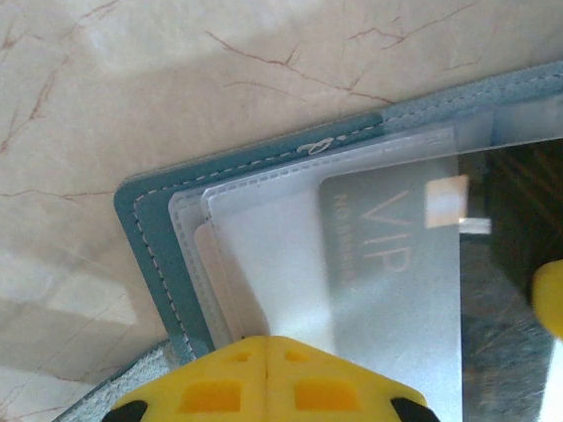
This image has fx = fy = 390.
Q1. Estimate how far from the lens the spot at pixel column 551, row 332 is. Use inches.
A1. about 3.7 inches

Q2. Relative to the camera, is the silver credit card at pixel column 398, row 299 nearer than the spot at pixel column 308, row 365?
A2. no

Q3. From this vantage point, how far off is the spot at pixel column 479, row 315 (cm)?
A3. about 9.9 centimeters

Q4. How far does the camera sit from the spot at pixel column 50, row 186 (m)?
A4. about 0.075 meters

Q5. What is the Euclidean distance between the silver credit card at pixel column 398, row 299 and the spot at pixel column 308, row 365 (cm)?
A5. about 3.2 centimeters

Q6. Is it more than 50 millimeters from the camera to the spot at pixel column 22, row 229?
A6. yes

